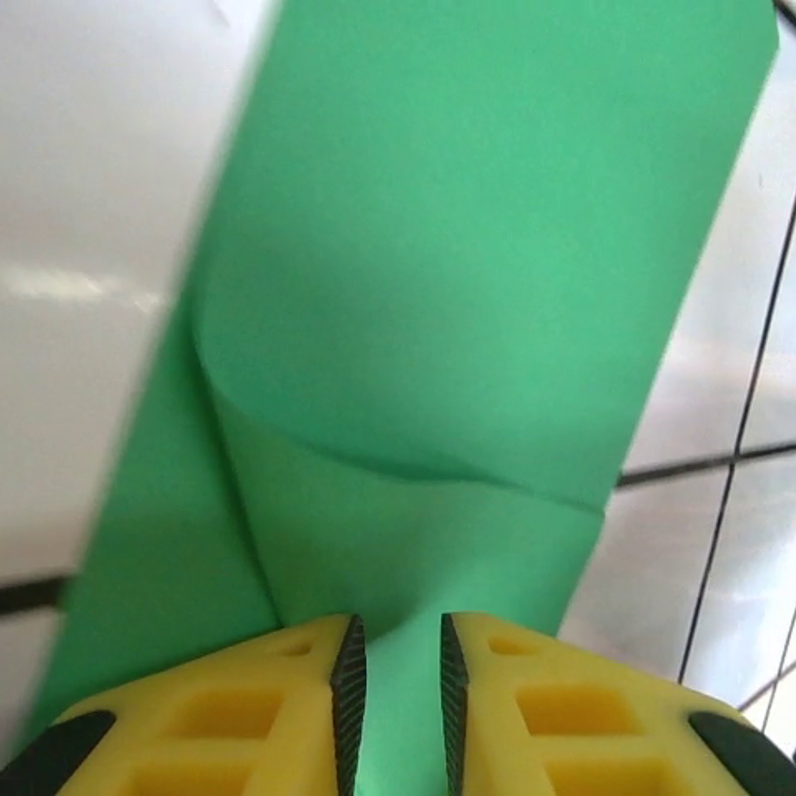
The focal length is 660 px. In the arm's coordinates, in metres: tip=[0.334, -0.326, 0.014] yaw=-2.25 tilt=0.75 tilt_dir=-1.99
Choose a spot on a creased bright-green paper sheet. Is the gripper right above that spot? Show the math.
Creased bright-green paper sheet: at (453, 232)
Spot straight below the gripper: (380, 627)
Error right in the picture: about 0.014 m
Error up in the picture: about 0.056 m
Picture right, in the arm's axes = (cos(yaw), sin(yaw)) = (cos(-2.25), sin(-2.25)) = (-0.628, -0.778)
Picture up, in the arm's axes = (-sin(yaw), cos(yaw)) = (0.778, -0.628)
Move = error right * picture right + error up * picture up = 0.014 * (-0.628, -0.778) + 0.056 * (0.778, -0.628) = (0.035, -0.046) m
Goal = tip + move = (0.334, -0.326) + (0.035, -0.046) = (0.369, -0.372) m
Length of the move = sqrt(0.035^2 + (-0.046)^2) = 0.058 m
Lined up (within 0.02 m)? 0.058 >= 0.02, so no
